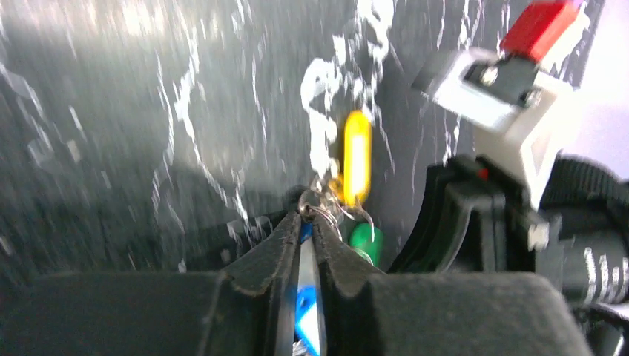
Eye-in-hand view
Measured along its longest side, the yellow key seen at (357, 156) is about 4.9 cm.
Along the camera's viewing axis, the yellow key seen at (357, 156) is 15.9 cm out.
